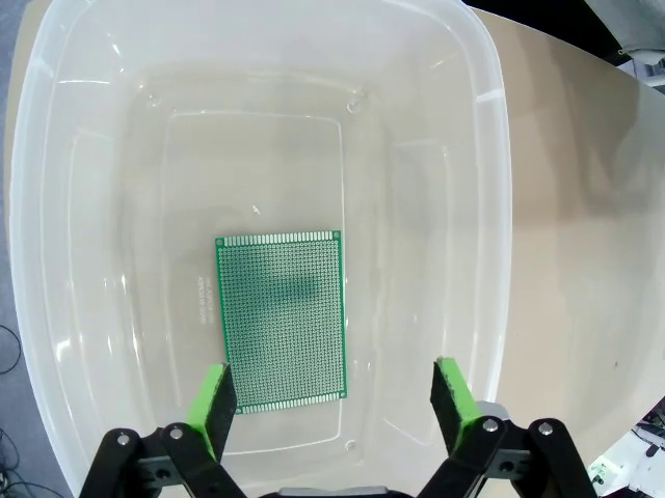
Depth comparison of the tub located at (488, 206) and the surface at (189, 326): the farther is the surface at (189, 326).
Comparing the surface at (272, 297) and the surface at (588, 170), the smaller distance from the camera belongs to the surface at (272, 297).
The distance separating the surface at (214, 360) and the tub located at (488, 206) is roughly 18.7 cm.
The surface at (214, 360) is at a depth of 22.8 cm.
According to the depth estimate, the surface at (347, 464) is 26.7 cm from the camera.
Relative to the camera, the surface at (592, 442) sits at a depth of 41.7 cm.
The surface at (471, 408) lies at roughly 10.5 cm from the camera.
